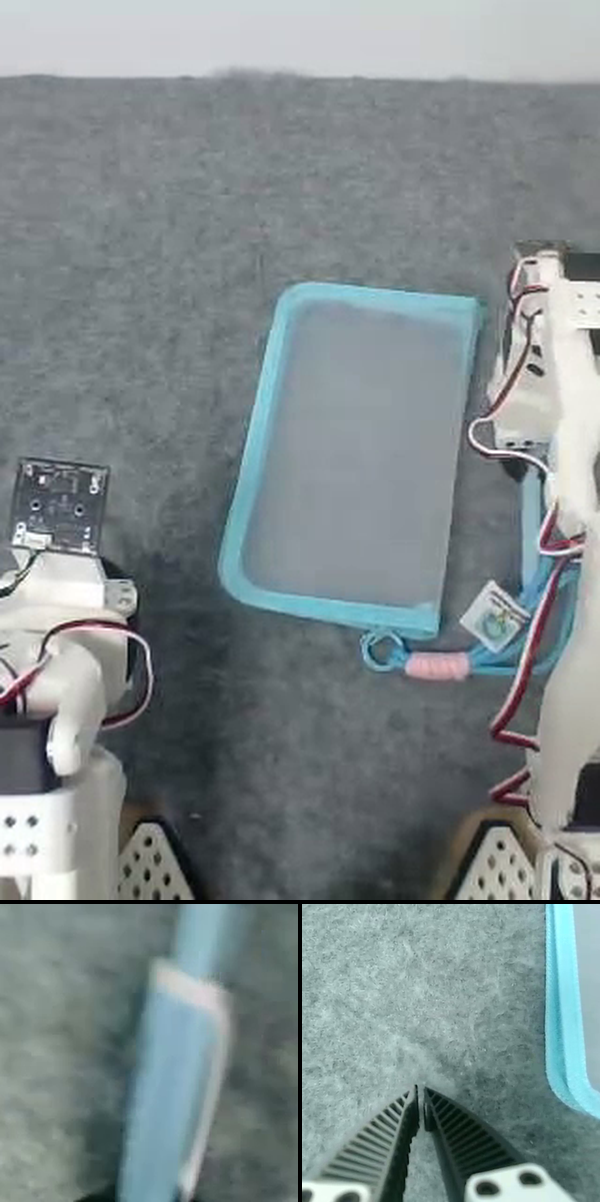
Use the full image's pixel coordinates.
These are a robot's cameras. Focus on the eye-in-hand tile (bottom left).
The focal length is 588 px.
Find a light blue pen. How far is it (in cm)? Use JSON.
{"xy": [170, 1066], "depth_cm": 10.0}
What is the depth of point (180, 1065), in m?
0.099
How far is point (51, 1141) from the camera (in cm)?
11.2
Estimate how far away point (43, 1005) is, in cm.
9.6
